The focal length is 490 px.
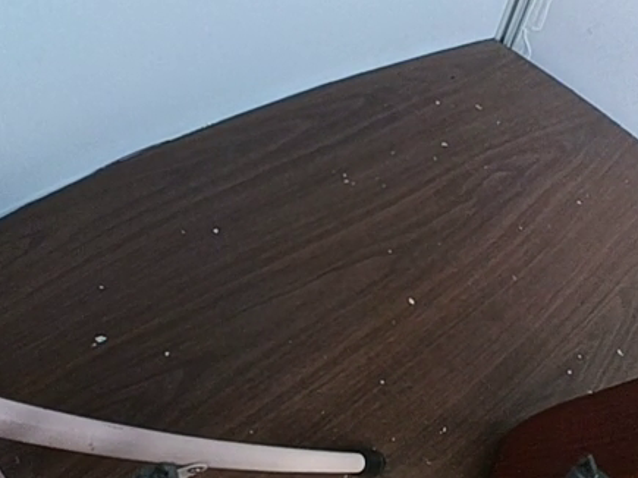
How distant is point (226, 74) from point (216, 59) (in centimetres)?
2.3

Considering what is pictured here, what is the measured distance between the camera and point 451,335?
386 mm

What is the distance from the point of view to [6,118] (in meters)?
0.367

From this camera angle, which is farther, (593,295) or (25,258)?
(593,295)

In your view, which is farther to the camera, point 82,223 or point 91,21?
point 82,223

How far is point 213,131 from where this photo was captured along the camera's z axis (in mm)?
516

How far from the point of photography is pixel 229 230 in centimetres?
42.9

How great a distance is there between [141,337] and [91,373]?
47 millimetres

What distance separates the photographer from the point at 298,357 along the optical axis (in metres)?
0.360

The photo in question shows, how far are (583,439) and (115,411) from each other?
0.304 meters

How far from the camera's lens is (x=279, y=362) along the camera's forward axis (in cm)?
35.6

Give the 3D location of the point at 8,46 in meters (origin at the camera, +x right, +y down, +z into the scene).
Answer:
(-0.256, -0.155, 0.329)

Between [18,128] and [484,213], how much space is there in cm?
45.6

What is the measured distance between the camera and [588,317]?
41.0cm

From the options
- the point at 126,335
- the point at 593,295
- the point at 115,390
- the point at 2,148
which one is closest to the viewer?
the point at 115,390

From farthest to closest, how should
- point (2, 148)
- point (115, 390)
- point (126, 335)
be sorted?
point (2, 148) > point (126, 335) > point (115, 390)

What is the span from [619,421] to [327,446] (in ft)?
0.624

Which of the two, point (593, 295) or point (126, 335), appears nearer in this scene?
point (126, 335)

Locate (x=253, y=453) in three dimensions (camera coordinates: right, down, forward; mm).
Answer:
(-33, 101, 218)

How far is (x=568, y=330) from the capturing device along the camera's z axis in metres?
0.399

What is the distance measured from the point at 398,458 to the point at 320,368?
0.087m

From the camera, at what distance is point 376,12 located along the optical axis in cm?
57.5

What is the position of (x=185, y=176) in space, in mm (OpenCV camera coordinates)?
(-130, -60, 467)
